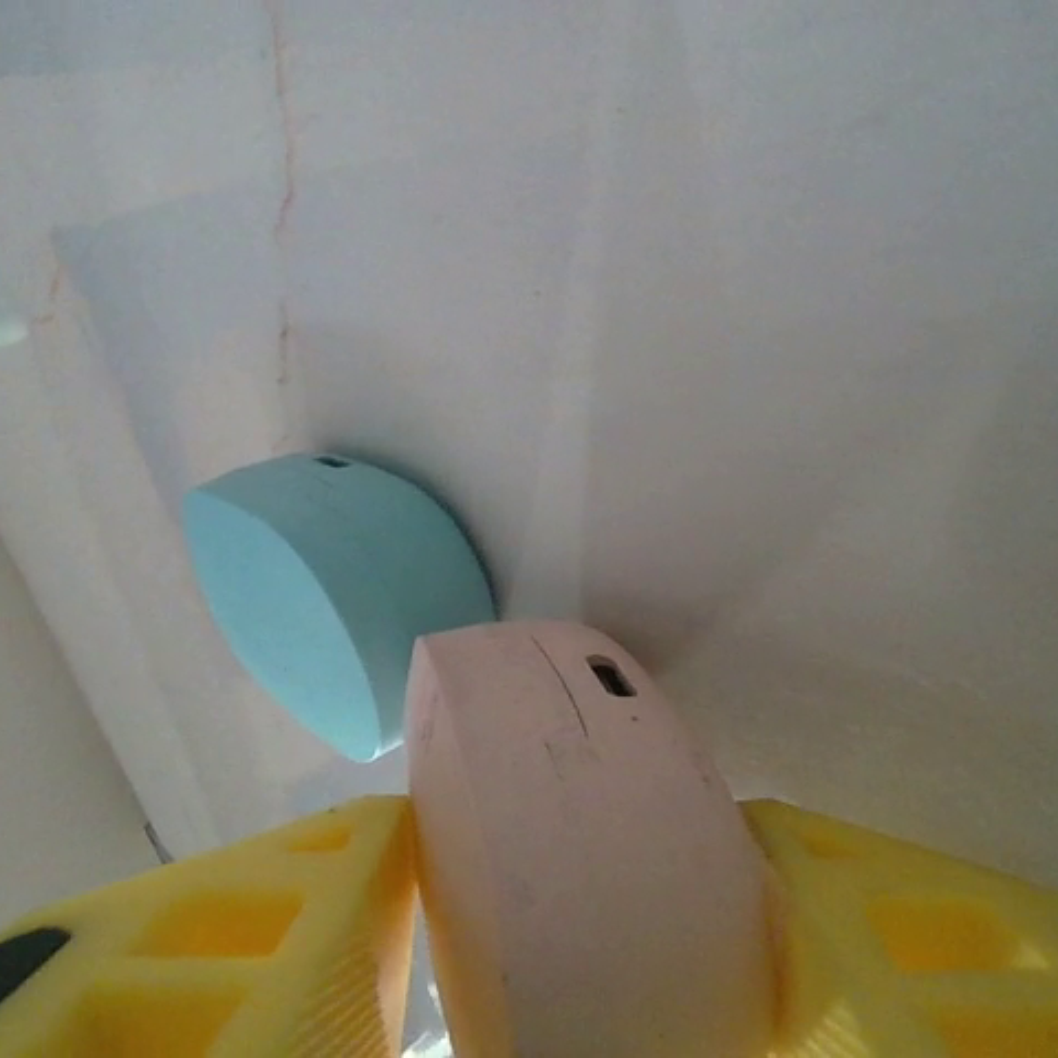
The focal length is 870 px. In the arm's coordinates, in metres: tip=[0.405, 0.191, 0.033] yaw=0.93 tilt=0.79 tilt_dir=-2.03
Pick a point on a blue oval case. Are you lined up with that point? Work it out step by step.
Blue oval case: at (336, 591)
Going straight down, the gripper lands at: (579, 839)
Offset right in the image ≈ -0.038 m
Offset up in the image ≈ 0.014 m
Image right, in the arm's axes = (cos(yaw), sin(yaw)) = (cos(0.93), sin(0.93)) = (0.598, 0.802)
Image up, in the arm's axes = (-sin(yaw), cos(yaw)) = (-0.802, 0.598)
Move = offset right × image right + offset up × image up = -0.038 × (0.598, 0.802) + 0.014 × (-0.802, 0.598) = (-0.034, -0.022) m
Target = tip + move = (0.405, 0.191) + (-0.034, -0.022) = (0.371, 0.169) m
Distance to move = √((-0.034)² + (-0.022)²) = 0.040 m
Lined up (within 0.02 m)? 0.040 ≥ 0.02, so no
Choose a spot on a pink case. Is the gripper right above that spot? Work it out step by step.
Pink case: at (580, 860)
Going straight down, the gripper lands at: (579, 839)
Offset right in the image ≈ 0.013 m
Offset up in the image ≈ 0.022 m (measured in the arm's xy plane; from this camera angle, the point appears below the landing spot)
Image right, in the arm's axes = (cos(yaw), sin(yaw)) = (cos(0.93), sin(0.93)) = (0.598, 0.802)
Image up, in the arm's axes = (-sin(yaw), cos(yaw)) = (-0.802, 0.598)
Move = offset right × image right + offset up × image up = 0.013 × (0.598, 0.802) + 0.022 × (-0.802, 0.598) = (-0.010, 0.024) m
Target = tip + move = (0.405, 0.191) + (-0.010, 0.024) = (0.395, 0.215) m
Distance to move = √((-0.010)² + 0.024²) = 0.026 m
Lined up (within 0.02 m)? 0.026 ≥ 0.02, so no
